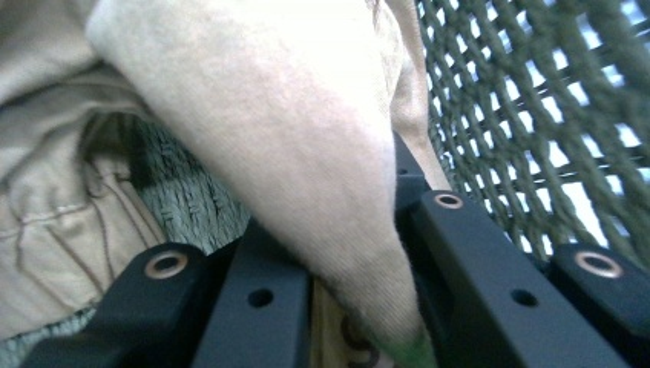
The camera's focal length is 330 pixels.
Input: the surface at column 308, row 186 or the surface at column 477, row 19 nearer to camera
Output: Should be the surface at column 308, row 186.
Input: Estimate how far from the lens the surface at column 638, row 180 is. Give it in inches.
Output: 3.2 inches from the camera.
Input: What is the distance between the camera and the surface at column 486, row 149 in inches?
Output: About 5.2 inches.
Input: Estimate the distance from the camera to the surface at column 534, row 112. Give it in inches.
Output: About 4.1 inches from the camera.
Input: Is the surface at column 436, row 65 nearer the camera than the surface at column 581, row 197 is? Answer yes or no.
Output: no
